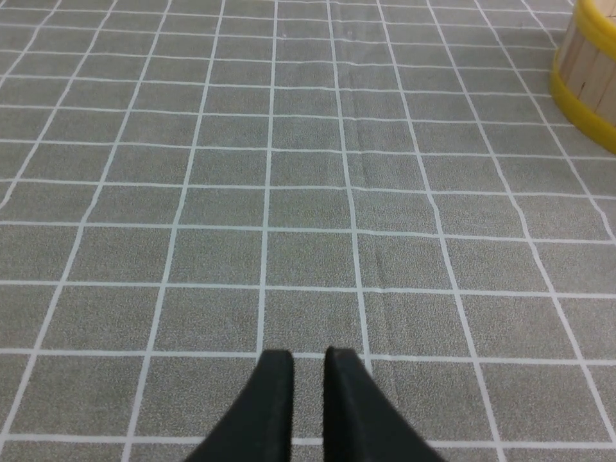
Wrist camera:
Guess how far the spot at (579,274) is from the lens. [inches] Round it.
12
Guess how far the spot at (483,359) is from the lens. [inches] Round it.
10
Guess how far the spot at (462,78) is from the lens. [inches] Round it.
18
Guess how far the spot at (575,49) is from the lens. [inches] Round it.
16
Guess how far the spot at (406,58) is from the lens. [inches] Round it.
19
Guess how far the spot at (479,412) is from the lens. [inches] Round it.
10
